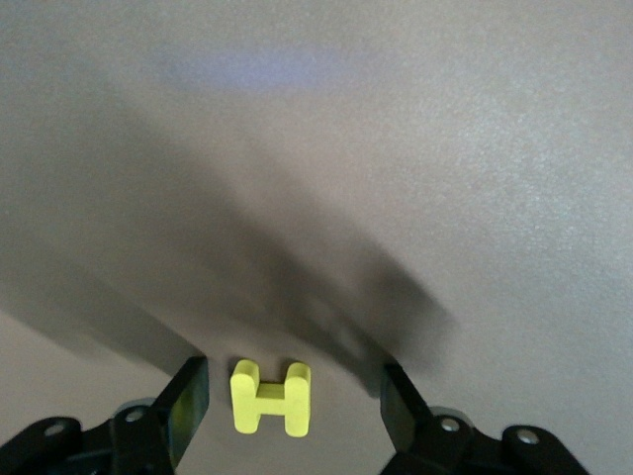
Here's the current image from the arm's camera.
**Fingertips: closer than 1 centimeter to the small yellow H-shaped foam letter at pixel (x=255, y=398)?**
Nope

